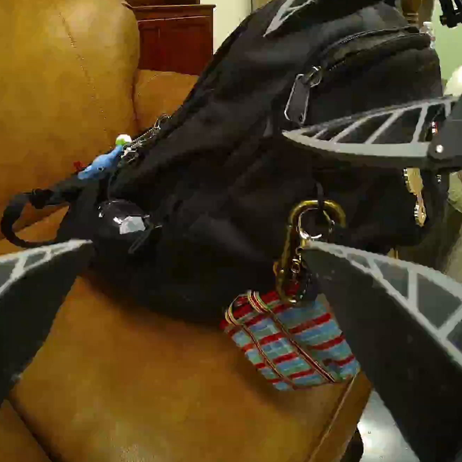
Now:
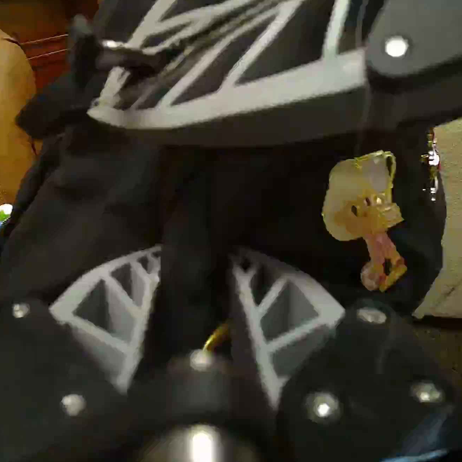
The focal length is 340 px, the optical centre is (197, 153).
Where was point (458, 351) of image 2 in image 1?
hidden
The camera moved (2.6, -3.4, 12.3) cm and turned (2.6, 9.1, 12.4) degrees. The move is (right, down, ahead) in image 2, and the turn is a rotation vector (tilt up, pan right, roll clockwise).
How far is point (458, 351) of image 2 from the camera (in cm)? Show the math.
Same point in image 1: hidden, so can't triangulate
Depth by eye ~ 68.3 cm
